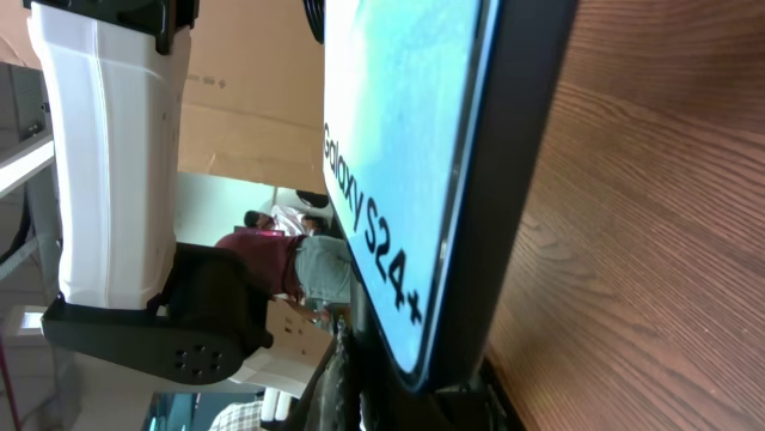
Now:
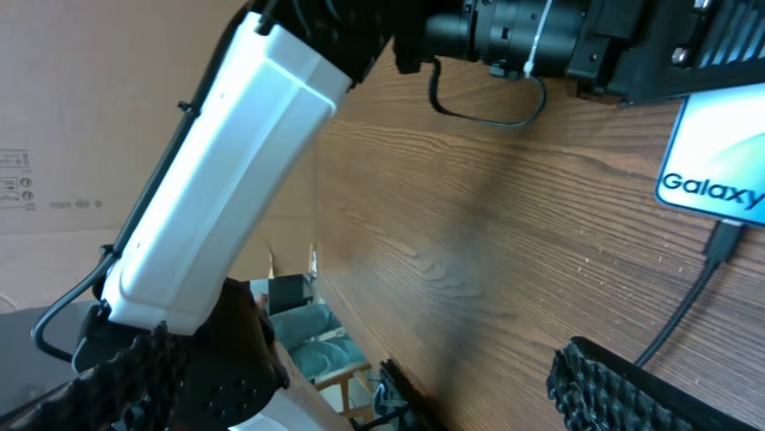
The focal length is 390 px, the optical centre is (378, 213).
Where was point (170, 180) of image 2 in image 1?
moved
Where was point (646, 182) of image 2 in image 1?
out of view
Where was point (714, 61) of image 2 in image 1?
out of view
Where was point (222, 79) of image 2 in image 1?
moved
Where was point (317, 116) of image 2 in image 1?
moved
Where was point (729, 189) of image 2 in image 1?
out of view
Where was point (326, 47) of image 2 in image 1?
moved
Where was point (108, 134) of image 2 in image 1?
[245, 15]
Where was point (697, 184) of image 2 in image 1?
out of view
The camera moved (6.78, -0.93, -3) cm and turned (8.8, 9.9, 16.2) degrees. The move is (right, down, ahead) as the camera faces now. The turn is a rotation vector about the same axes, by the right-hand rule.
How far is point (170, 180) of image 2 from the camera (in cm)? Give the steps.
Match in image 1: it moved, so can't triangulate
Estimated depth ~ 20.5 cm
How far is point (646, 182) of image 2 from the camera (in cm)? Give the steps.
Match in image 1: out of view, so can't triangulate
Estimated depth ~ 26.0 cm
